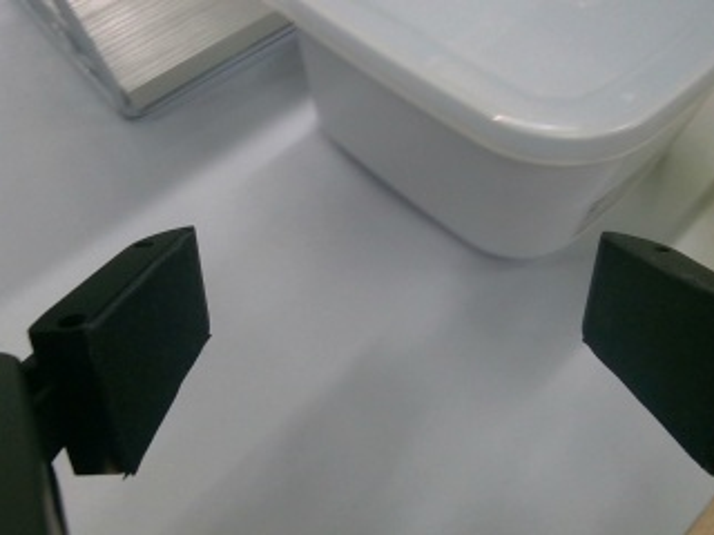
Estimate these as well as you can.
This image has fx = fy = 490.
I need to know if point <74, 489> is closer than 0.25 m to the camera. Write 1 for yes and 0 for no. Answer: 1
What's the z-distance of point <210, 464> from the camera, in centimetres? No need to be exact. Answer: 14
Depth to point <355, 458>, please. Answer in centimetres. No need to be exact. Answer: 13
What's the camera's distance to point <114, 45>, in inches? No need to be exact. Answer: 9
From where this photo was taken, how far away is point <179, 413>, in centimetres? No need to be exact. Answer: 14
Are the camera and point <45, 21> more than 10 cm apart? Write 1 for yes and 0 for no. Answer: 1
